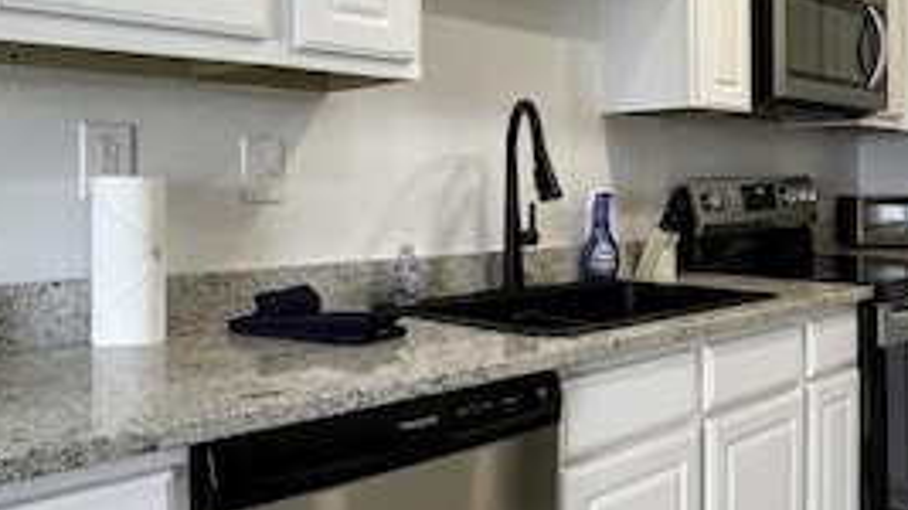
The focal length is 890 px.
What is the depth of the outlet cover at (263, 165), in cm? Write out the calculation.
Edges: (263, 134), (263, 205)
Physical size ≈ 14.6 cm
Apparent size = 205 - 134 = 71 px
Distance = focal length * physical size / apparent size = 890 * 14.6 / 71 = 183.0 cm
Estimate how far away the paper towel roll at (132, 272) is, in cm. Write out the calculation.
Edges: (128, 175), (127, 349)
Physical size ≈ 29.0 cm
Apparent size = sqrt((128 - 127)^2 + (349 - 175)^2) = 174 px
Distance = focal length * physical size / apparent size = 890 * 29.0 / 174 = 148.3 cm
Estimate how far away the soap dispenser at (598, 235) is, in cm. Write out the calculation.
Edges: (600, 189), (600, 282)
Physical size ≈ 24.8 cm
Apparent size = 282 - 189 = 93 px
Distance = focal length * physical size / apparent size = 890 * 24.8 / 93 = 237.3 cm
